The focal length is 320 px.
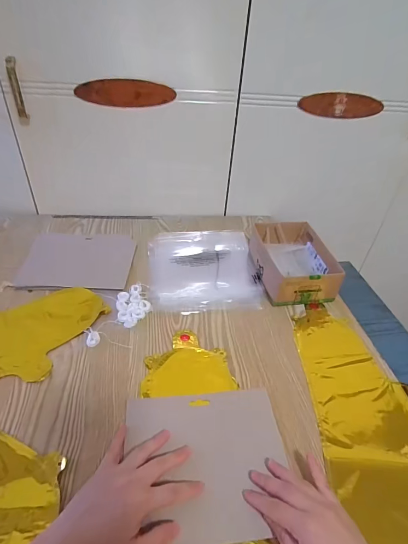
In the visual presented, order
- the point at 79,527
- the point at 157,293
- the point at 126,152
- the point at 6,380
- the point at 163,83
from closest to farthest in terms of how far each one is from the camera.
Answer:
the point at 79,527 < the point at 6,380 < the point at 157,293 < the point at 163,83 < the point at 126,152

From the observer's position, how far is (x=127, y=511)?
30.6 cm

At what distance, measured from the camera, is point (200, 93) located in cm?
68.0

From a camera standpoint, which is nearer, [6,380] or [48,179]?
[6,380]

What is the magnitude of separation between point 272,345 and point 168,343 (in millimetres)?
168

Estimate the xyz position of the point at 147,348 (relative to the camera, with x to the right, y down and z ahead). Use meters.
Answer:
(-0.087, 0.119, 0.503)

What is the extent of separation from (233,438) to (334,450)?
127 millimetres

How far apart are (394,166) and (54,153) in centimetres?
83.5

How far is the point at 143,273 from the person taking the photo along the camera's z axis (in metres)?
0.64

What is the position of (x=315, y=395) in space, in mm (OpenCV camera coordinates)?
(158, 175, 462)

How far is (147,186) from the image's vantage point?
79.4 cm

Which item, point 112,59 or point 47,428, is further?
point 112,59

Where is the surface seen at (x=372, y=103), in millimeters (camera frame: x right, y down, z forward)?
(375, -375, 721)

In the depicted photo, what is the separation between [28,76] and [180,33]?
0.988 feet

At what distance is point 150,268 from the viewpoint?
65.3cm

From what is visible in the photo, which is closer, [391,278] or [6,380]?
[6,380]

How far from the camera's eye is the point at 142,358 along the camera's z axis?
49.0 centimetres

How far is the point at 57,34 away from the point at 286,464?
77.0 cm

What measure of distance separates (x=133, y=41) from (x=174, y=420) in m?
0.67

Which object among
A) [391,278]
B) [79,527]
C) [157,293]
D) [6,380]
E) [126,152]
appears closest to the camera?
[79,527]

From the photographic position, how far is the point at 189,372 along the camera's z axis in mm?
475

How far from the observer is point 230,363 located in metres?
0.49

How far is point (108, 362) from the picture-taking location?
48.1 cm
